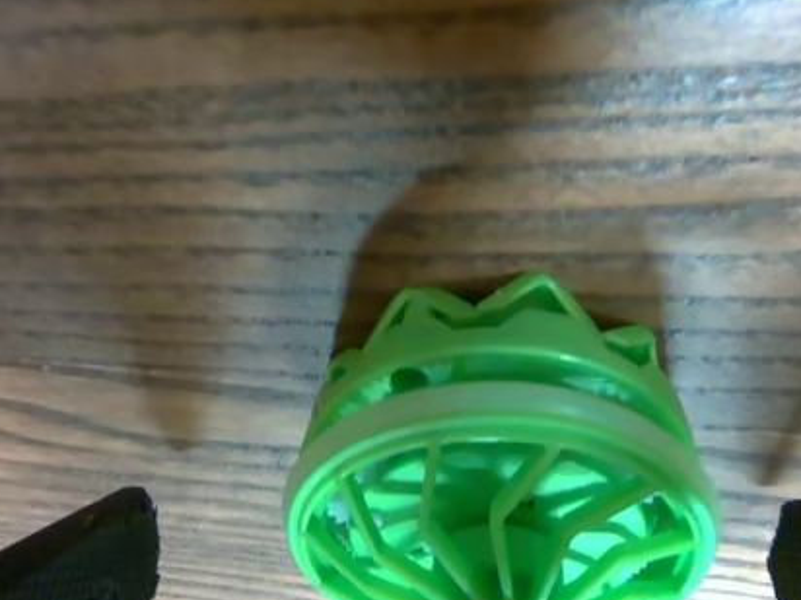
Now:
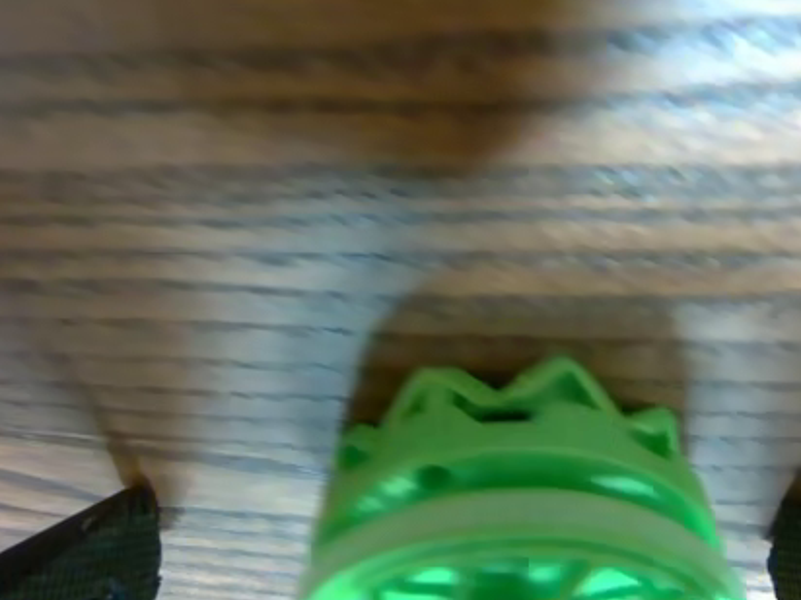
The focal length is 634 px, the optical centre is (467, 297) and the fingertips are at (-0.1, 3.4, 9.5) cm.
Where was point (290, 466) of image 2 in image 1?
[287, 395]
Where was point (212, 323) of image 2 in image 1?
[206, 248]
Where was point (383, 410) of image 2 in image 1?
[369, 332]
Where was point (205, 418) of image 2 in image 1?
[207, 346]
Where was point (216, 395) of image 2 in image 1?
[216, 321]
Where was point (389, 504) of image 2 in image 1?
[365, 405]
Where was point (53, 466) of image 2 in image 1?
[72, 399]
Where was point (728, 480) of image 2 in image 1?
[714, 404]
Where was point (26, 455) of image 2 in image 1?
[47, 387]
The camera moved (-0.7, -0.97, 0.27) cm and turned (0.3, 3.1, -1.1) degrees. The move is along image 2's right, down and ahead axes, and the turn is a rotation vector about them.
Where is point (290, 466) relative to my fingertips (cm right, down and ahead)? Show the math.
Same point in image 1: (287, 395)
Lens distortion: small
Corrected for the turn = (287, 395) rotated by (-0.3, -3.1, 1.1) degrees = (247, 396)
Disparity in y = 396 - 466 = -70 px
Pixels from centre = 396 - 297 = 99 px
Depth = (focal length * move down - pixels from centre * move ahead) / disparity = (634 * (-0.97) - 99 * 0.27) / (-70) = (-614.98 - 26.73) / (-70) = -641.71 / (-70) = 9.2 cm
Right of the camera = (x - centre x) * depth / focal length = (290 - 467) * 9.2 / 634 = -2.6 cm
Down from the camera = (y - centre y) * depth / focal length = (466 - 297) * 9.2 / 634 = 2.5 cm
From the fingertips = (right, down, depth) - fingertips = (-2.6, 2.5, 9.2) - (-0.1, 3.4, 9.5) = (-2.5, -0.9, -0.3) cm
Would closing now pinch that exact spot? maybe
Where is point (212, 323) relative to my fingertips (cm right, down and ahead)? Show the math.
Same point in image 1: (206, 248)
Lens distortion: small
Corrected for the turn = (206, 248) rotated by (-0.3, -3.1, 1.1) degrees = (166, 245)
Disparity in y = 245 - 323 = -78 px
Pixels from centre = 245 - 297 = -52 px
Depth = (focal length * move down - pixels from centre * move ahead) / disparity = (634 * (-0.97) - (-52) * 0.27) / (-78) = (-614.98 - (-14.04)) / (-78) = -600.94 / (-78) = 7.7 cm
Right of the camera = (x - centre x) * depth / focal length = (212 - 467) * 7.7 / 634 = -3.1 cm
Down from the camera = (y - centre y) * depth / focal length = (323 - 297) * 7.7 / 634 = 0.3 cm
From the fingertips = (right, down, depth) - fingertips = (-3.1, 0.3, 7.7) - (-0.1, 3.4, 9.5) = (-3.0, -3.1, -1.8) cm
Would closing now pinch that exact spot? no
